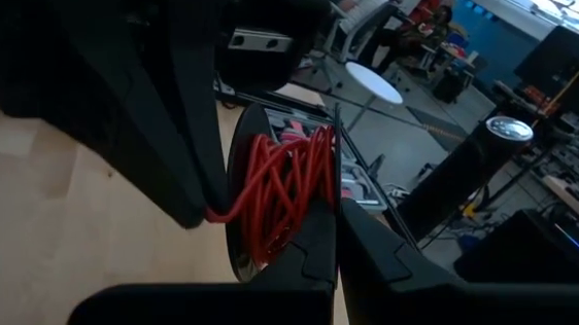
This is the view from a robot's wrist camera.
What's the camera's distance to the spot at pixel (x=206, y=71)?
Estimated at 108 millimeters.
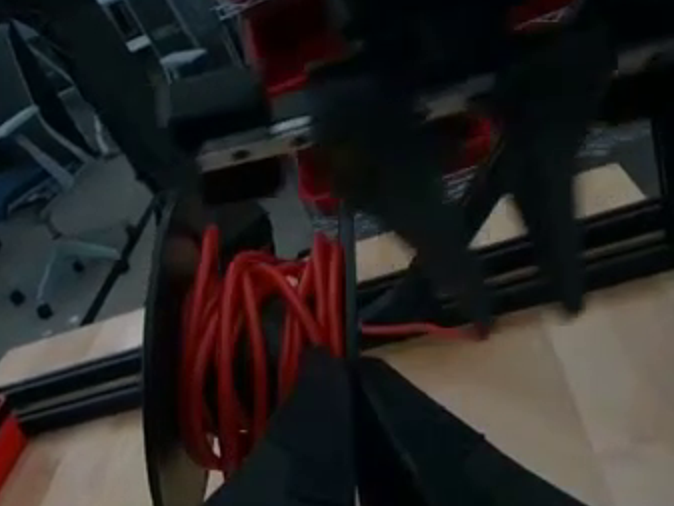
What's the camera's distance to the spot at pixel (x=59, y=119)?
Estimated at 2978 millimeters.
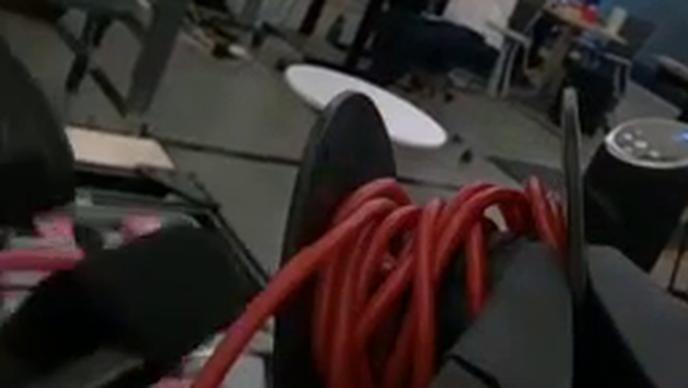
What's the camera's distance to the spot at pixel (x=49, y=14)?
Estimated at 3349 millimeters.
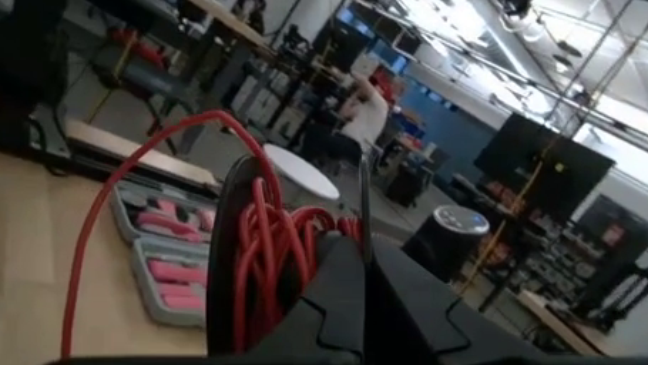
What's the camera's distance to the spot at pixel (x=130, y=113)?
Estimated at 3098 millimeters.
